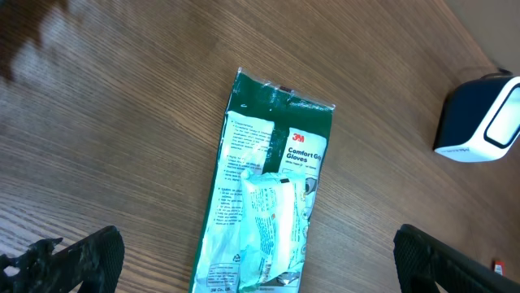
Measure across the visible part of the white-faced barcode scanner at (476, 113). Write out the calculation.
True span: about 12.1 cm
Edge pixels: (476, 80), (476, 161)
Span in the image = 161 - 80 = 81 px
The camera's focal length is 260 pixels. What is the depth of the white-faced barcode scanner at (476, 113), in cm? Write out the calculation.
Distance from the camera = focal length * true span / span in the image = 260 * 12.1 / 81 = 38.8 cm
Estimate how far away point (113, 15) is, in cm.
23.5
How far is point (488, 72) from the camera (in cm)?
46.9
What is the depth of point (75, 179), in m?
0.228
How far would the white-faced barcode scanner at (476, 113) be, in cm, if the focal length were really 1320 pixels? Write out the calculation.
Distance from the camera = focal length * true span / span in the image = 1320 * 12.1 / 81 = 197.2 cm
